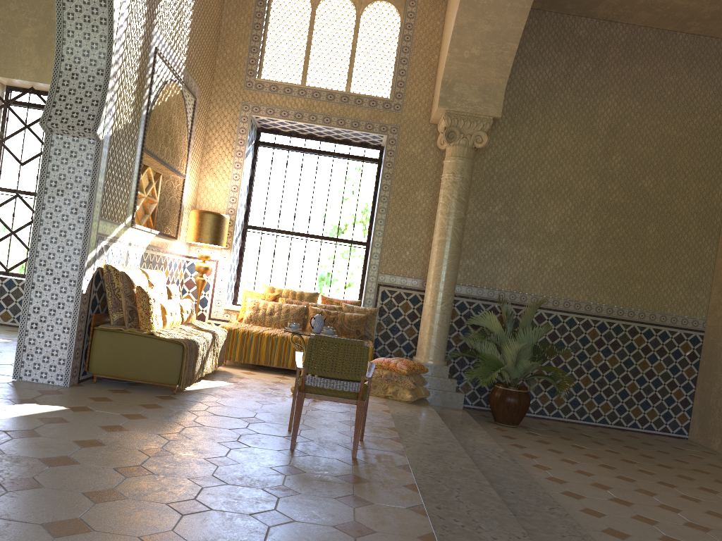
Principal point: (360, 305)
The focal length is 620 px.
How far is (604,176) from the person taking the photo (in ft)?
42.4

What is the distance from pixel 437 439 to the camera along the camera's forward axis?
7.92 metres

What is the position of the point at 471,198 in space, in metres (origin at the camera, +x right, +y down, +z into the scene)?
(2.28, -2.21, 12.87)

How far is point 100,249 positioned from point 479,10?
7.41m

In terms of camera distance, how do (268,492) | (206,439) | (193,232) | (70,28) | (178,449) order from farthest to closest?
1. (193,232)
2. (70,28)
3. (206,439)
4. (178,449)
5. (268,492)

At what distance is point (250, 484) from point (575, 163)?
10.4m

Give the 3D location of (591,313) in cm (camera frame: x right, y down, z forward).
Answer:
(480, 18, 1298)

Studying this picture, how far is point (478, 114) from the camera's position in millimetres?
11772

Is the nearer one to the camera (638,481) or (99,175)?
(99,175)

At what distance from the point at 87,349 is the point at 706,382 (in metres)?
11.6

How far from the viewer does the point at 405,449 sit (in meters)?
7.10

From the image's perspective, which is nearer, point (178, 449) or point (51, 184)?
point (178, 449)

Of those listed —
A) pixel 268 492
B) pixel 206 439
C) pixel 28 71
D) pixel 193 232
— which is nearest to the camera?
pixel 268 492

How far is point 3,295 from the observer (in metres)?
12.7

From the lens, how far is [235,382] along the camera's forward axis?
32.7ft

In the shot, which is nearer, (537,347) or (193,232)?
(193,232)

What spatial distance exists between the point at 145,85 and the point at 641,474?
9206 millimetres

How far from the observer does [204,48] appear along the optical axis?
11726 mm

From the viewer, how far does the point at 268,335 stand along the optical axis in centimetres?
1151

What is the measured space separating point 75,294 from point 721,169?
12506 mm

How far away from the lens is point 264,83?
1271cm

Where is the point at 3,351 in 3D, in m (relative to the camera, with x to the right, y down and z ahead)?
(-5.57, 0.71, 9.73)

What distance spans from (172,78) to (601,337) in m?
9.60
